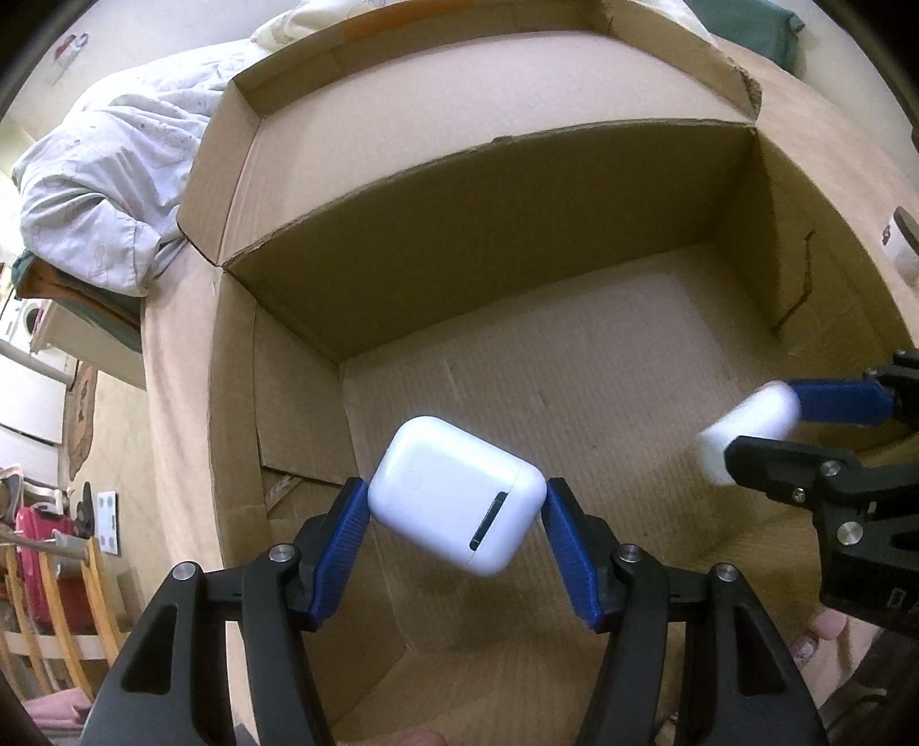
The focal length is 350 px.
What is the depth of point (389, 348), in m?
0.203
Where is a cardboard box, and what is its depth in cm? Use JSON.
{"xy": [544, 226], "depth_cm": 15.1}
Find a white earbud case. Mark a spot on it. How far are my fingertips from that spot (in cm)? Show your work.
Where the fingertips would meet: pixel (454, 482), depth ≈ 13.1 cm
White earbud case: pixel (448, 490), depth ≈ 10.2 cm
Forward = object depth - fingertip depth = 10.2 - 13.1 = -2.9 cm
Right of the fingertips ≈ -0.2 cm
Down from the fingertips ≈ -0.5 cm
Distance = √(forward² + right² + down²) = √((-2.9)² + (-0.2)² + (-0.5)²) = 2.9 cm
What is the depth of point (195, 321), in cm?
26.4
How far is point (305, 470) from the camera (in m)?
0.135
